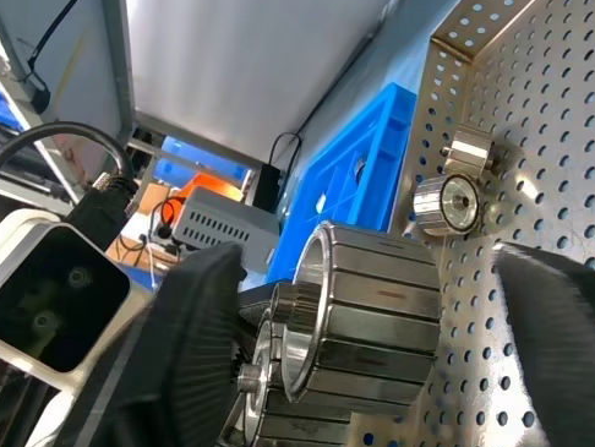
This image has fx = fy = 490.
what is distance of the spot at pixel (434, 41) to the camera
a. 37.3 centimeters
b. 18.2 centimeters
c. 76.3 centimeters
a

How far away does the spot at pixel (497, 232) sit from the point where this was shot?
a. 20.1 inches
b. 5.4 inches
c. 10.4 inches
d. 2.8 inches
c

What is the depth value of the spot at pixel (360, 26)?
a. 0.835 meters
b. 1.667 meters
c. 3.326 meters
a

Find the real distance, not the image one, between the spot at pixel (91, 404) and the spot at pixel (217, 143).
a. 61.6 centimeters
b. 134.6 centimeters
b

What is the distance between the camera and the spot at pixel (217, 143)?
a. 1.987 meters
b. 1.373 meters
b

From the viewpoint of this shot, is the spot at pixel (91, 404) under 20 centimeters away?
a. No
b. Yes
b

